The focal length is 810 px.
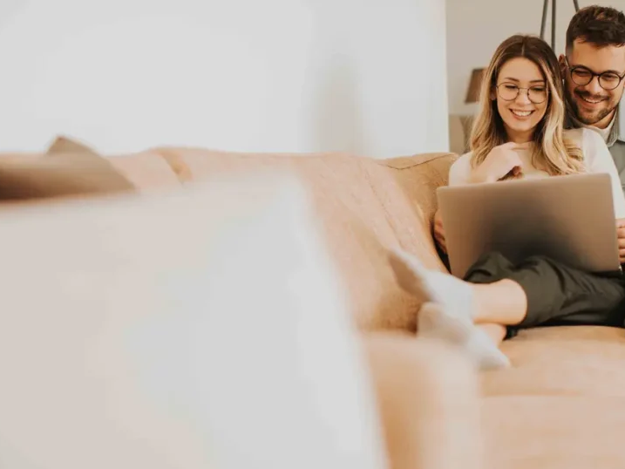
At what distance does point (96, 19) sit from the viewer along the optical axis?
4.86ft

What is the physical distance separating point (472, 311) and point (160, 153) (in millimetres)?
608

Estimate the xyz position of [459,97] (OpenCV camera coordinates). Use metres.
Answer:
(0.94, -0.88, 5.11)

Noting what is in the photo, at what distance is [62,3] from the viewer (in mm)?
1402

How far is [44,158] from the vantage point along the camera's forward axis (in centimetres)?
92

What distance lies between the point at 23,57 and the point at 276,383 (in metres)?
1.00

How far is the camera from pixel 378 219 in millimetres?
1753

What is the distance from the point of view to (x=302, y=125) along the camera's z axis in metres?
2.28

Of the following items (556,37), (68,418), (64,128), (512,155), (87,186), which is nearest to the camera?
(68,418)

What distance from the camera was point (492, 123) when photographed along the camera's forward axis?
2.30 metres

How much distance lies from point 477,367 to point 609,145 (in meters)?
1.28

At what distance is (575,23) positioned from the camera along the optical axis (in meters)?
2.30

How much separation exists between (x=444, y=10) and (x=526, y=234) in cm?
195

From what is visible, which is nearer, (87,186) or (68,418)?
(68,418)

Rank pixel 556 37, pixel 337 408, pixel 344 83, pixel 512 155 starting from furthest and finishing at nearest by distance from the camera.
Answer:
pixel 556 37 → pixel 344 83 → pixel 512 155 → pixel 337 408

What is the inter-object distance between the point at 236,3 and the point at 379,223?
65cm

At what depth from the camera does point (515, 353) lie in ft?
4.76

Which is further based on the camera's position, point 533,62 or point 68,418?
point 533,62

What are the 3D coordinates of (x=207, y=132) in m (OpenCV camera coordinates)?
(-0.23, -0.23, 1.81)

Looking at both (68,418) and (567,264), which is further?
(567,264)

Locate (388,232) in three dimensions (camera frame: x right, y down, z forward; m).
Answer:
(0.17, 0.00, 1.78)

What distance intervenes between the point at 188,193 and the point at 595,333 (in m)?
1.32

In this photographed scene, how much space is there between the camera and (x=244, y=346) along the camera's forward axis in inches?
19.2
